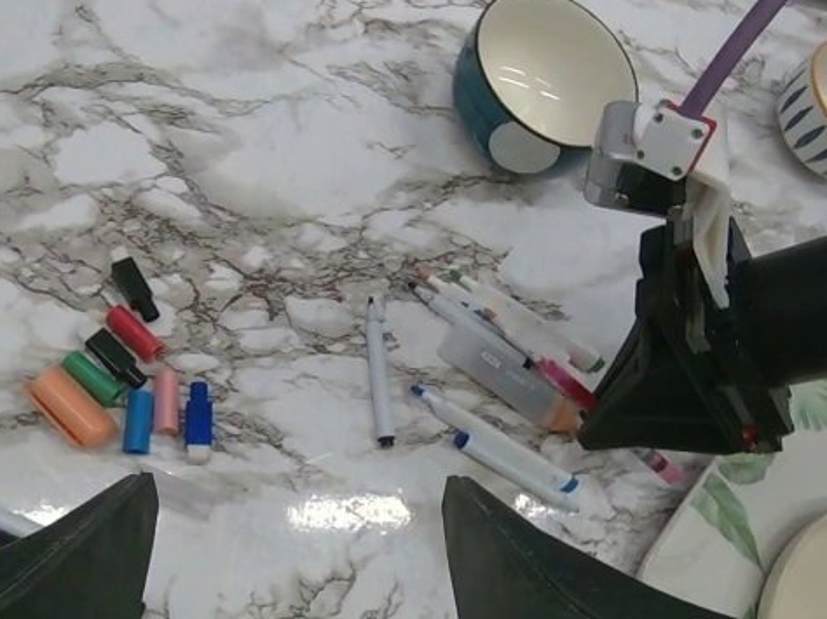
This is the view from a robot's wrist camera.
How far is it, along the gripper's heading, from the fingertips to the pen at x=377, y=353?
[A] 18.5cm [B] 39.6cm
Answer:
A
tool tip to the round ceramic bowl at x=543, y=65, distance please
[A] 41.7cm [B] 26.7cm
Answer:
A
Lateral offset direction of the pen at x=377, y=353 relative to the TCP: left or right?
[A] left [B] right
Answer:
B
